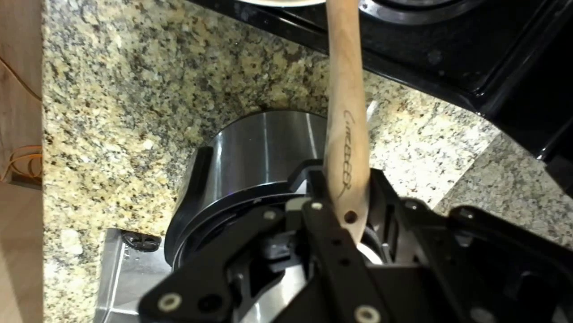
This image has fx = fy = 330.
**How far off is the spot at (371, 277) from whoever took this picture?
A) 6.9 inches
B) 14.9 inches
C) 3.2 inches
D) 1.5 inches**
C)

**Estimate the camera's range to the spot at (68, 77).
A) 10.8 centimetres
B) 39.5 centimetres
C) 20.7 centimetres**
B)

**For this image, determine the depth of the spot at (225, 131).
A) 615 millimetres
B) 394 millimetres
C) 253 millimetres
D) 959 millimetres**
B)

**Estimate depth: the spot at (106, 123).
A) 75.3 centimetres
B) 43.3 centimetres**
B)

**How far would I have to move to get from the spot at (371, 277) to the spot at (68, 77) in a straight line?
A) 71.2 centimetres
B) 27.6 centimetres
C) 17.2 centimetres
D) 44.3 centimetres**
D)

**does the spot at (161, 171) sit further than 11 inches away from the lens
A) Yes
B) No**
A)

